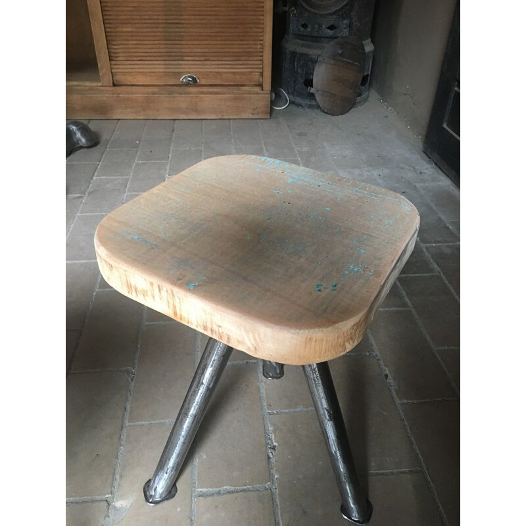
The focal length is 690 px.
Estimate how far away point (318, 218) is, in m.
1.060
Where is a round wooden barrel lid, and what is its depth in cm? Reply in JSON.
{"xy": [339, 75], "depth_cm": 289.4}
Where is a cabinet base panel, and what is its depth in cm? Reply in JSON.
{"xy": [164, 104], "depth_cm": 281.5}
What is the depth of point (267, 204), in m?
1.085
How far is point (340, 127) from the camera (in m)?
2.844
